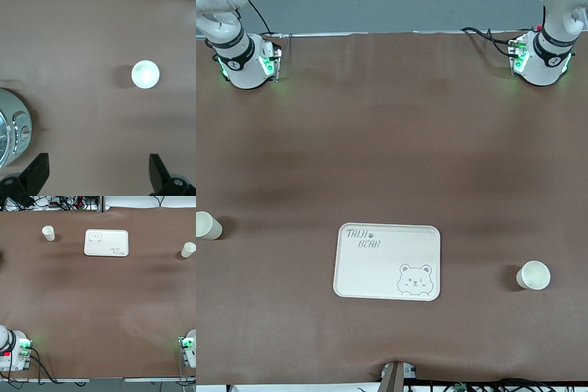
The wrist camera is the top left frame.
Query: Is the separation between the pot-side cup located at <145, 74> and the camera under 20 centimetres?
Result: No
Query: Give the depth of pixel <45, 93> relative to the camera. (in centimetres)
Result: 56.8 centimetres
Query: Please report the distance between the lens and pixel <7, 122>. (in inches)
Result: 17.5 inches
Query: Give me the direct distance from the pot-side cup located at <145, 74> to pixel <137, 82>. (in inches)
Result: 1.3 inches
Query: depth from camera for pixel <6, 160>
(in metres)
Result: 0.457 metres
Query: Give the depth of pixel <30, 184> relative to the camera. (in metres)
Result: 0.122 metres
